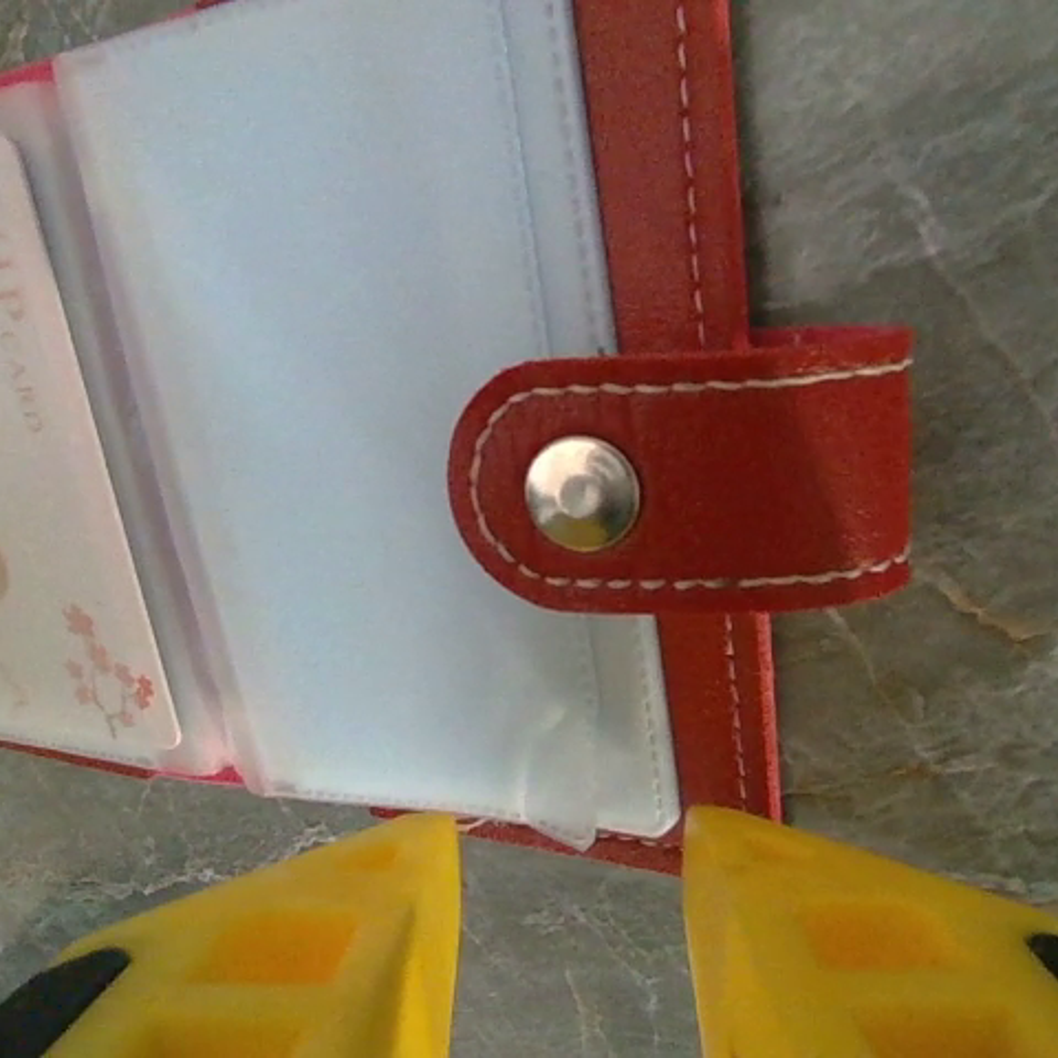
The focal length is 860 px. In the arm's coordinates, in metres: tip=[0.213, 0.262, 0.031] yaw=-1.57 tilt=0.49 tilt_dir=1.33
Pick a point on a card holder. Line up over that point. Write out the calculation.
Card holder: at (655, 221)
Spot straight below the gripper: (601, 801)
Offset right in the picture ≈ 0.004 m
Offset up in the picture ≈ 0.064 m
Picture right, in the arm's axes = (cos(yaw), sin(yaw)) = (cos(-1.57), sin(-1.57)) = (0.001, -1.000)
Picture up, in the arm's axes = (-sin(yaw), cos(yaw)) = (1.000, 0.001)
Move = offset right × picture right + offset up × picture up = 0.004 × (0.001, -1.000) + 0.064 × (1.000, 0.001) = (0.064, -0.004) m
New position = tip + move = (0.213, 0.262) + (0.064, -0.004) = (0.277, 0.258) m
Distance to move = √(0.064² + (-0.004)²) = 0.064 m
Lined up already (within 0.02 m)? 0.064 ≥ 0.02, so no
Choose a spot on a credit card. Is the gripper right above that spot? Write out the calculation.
Credit card: at (5, 441)
Spot straight below the gripper: (601, 801)
Offset right in the picture ≈ -0.093 m
Offset up in the picture ≈ 0.034 m
Picture right, in the arm's axes = (cos(yaw), sin(yaw)) = (cos(-1.57), sin(-1.57)) = (0.001, -1.000)
Picture up, in the arm's axes = (-sin(yaw), cos(yaw)) = (1.000, 0.001)
Move = offset right × picture right + offset up × picture up = -0.093 × (0.001, -1.000) + 0.034 × (1.000, 0.001) = (0.034, 0.093) m
New position = tip + move = (0.213, 0.262) + (0.034, 0.093) = (0.247, 0.355) m
Distance to move = √(0.034² + 0.093²) = 0.099 m
Lined up (within 0.02 m)? 0.099 ≥ 0.02, so no
